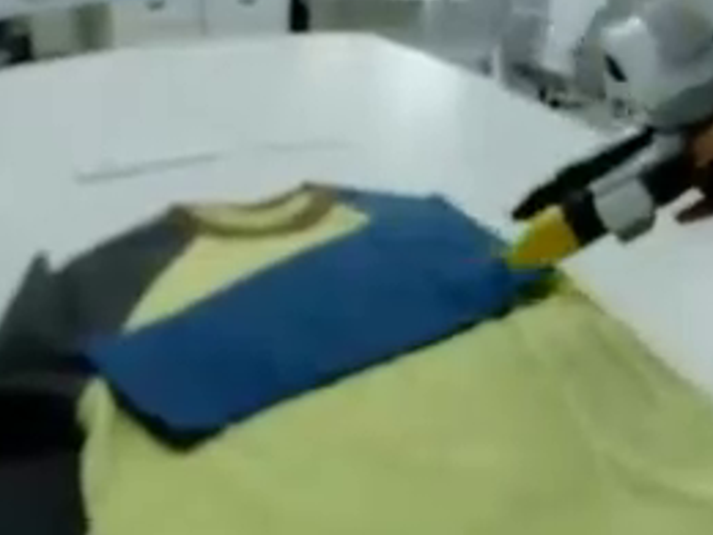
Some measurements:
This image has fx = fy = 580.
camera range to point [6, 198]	44.4 centimeters
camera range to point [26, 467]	22.1 centimeters
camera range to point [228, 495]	22.8 centimeters
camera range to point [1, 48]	384.7 centimeters
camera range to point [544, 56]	372.9 centimeters
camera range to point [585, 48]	347.1 centimeters
